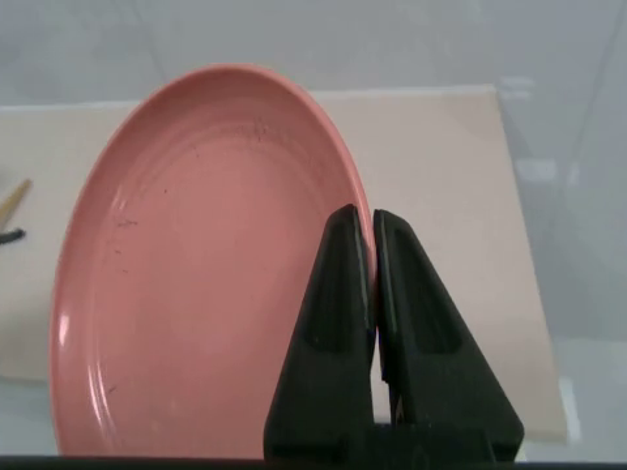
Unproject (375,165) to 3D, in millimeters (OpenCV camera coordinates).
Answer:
(96, -110, 668)

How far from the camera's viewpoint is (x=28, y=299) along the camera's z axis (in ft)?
1.81

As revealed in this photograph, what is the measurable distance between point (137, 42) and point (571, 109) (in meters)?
0.79

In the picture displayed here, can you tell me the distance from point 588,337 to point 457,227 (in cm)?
88.2

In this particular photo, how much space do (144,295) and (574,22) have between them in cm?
74.1

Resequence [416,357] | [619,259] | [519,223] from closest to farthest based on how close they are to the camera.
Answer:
1. [416,357]
2. [519,223]
3. [619,259]

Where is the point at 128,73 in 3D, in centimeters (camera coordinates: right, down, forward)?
(-35.7, -31.3, 84.4)

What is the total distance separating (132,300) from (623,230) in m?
1.03

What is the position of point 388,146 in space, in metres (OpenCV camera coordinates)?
(0.121, -0.144, 0.694)

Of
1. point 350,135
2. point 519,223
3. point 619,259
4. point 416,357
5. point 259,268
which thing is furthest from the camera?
point 619,259

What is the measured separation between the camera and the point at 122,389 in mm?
188

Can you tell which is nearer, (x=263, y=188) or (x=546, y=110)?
(x=263, y=188)

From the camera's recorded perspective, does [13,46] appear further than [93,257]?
Yes

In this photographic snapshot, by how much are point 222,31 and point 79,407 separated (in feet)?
2.32

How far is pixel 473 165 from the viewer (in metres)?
0.64

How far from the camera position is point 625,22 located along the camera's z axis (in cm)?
62.7

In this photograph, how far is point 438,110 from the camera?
72.7 centimetres

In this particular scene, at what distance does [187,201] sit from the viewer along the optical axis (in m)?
0.19

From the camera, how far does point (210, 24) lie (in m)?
0.74

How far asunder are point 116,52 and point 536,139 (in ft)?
2.63

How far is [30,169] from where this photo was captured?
781 millimetres

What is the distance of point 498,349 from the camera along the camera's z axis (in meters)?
0.42
